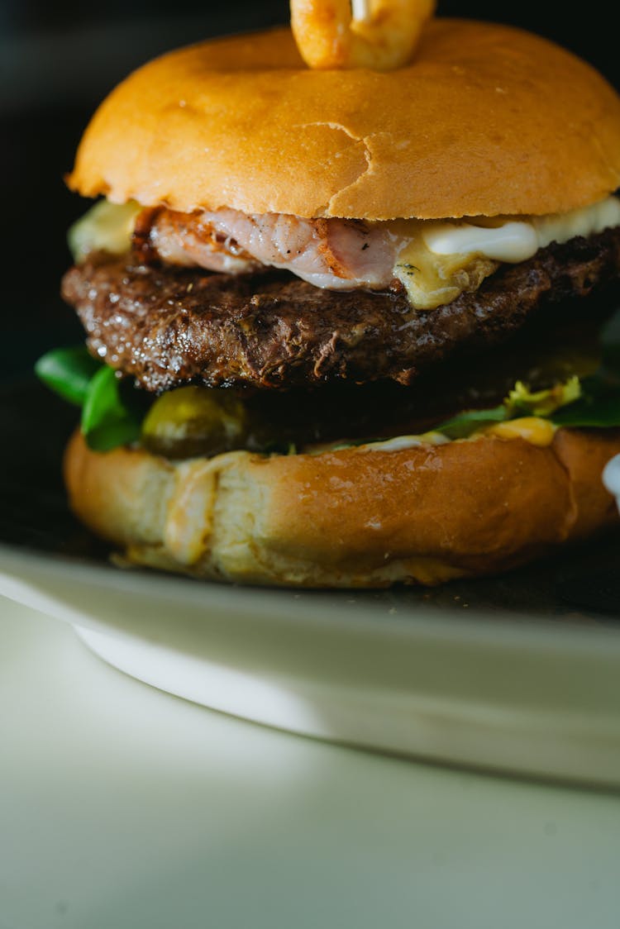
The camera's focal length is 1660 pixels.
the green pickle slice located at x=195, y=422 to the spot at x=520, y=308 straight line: 68 millimeters
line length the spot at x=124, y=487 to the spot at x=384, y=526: 61 millimeters
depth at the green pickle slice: 333 millimeters
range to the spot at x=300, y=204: 303 millimeters
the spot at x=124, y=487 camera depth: 346 millimeters
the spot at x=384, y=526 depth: 317 millimeters
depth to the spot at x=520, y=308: 316 millimeters
